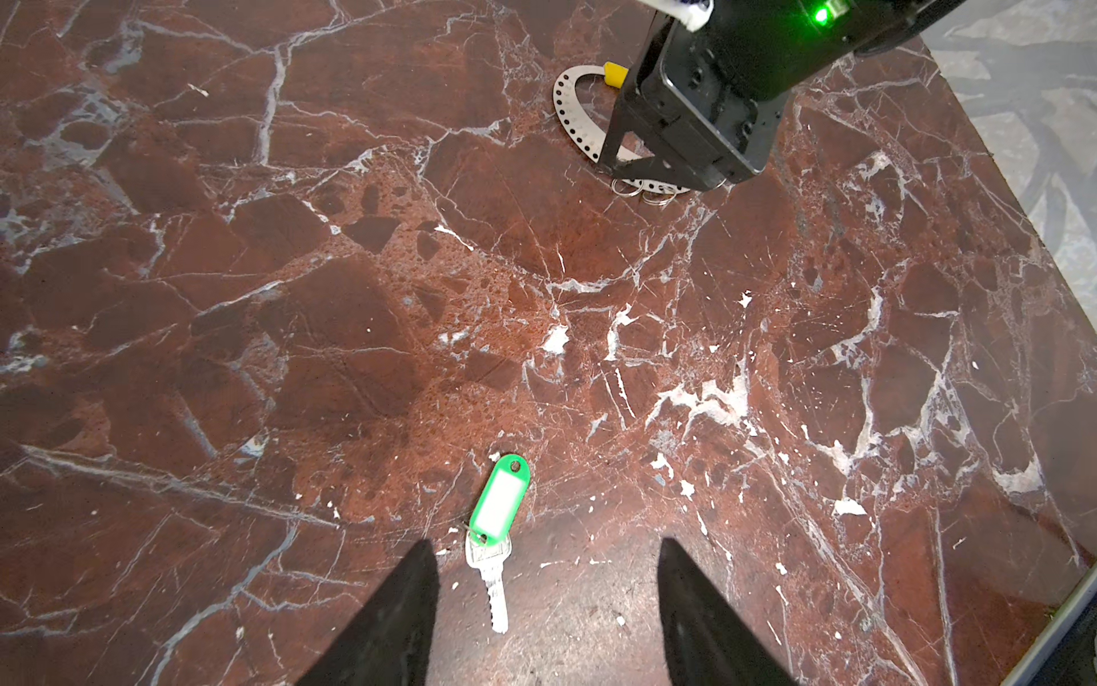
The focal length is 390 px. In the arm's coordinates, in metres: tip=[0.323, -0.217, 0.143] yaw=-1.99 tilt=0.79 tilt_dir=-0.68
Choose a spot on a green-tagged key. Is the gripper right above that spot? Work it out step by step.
Green-tagged key: pixel (508, 482)
Going straight down, the gripper lands at: (485, 508)
Offset right in the picture ≈ 0.013 m
Offset up in the picture ≈ 0.012 m
Picture right, in the arm's axes = (cos(yaw), sin(yaw)) = (cos(-1.99), sin(-1.99)) = (-0.407, -0.913)
Picture up, in the arm's axes = (-sin(yaw), cos(yaw)) = (0.913, -0.407)
Move = offset right × picture right + offset up × picture up = 0.013 × (-0.407, -0.913) + 0.012 × (0.913, -0.407) = (0.006, -0.017) m
Goal = tip + move = (0.323, -0.217) + (0.006, -0.017) = (0.329, -0.234) m
Length of the move = √(0.006² + (-0.017)²) = 0.018 m
Lined up (within 0.02 m)? 0.018 < 0.02, so yes
